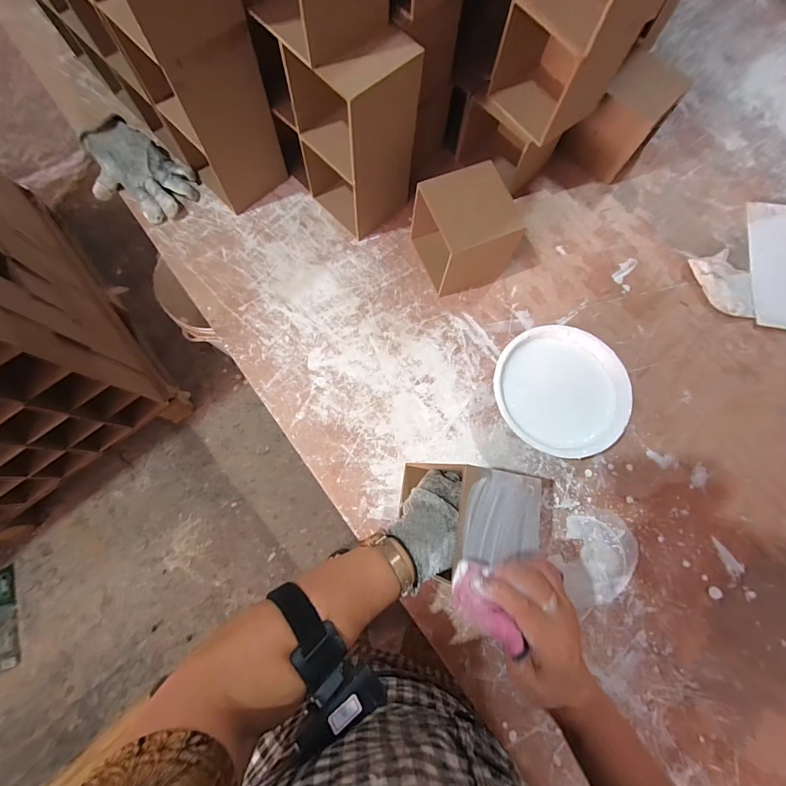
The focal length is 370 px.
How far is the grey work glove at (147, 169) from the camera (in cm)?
57.0
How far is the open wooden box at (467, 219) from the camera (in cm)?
52.3
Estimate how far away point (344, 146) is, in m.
0.43
